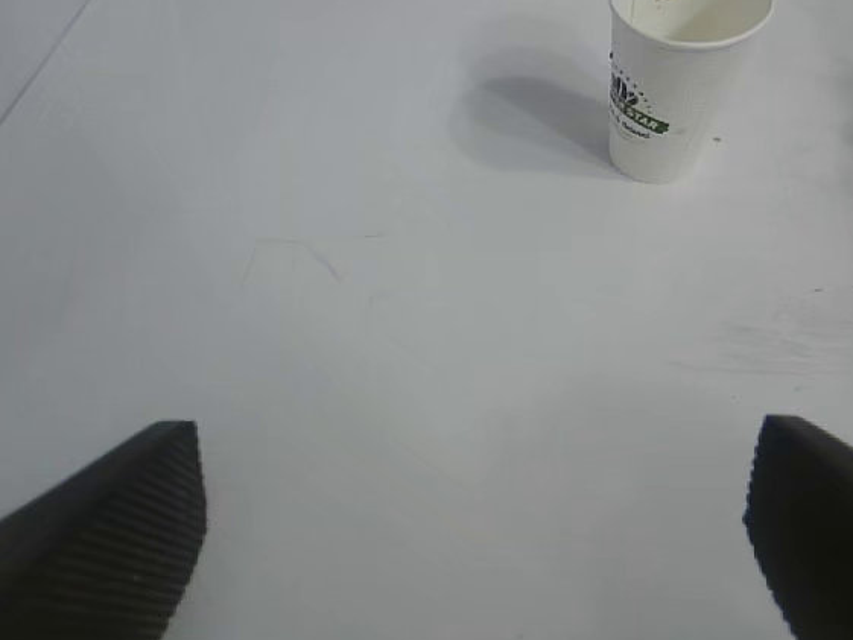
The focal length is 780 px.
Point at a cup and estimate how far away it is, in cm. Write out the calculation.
Position in the image: (680, 64)
Endpoints: (612, 31), (726, 92)
Size in the image = sqrt((726 - 612)**2 + (92 - 31)**2) = 129 px
Real size ~ 6.8 cm
Depth = focal length * real size / size in the image = 780 * 6.8 / 129 = 41.1 cm
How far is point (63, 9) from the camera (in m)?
0.589
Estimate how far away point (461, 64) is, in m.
0.555
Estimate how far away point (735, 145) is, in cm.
50.3
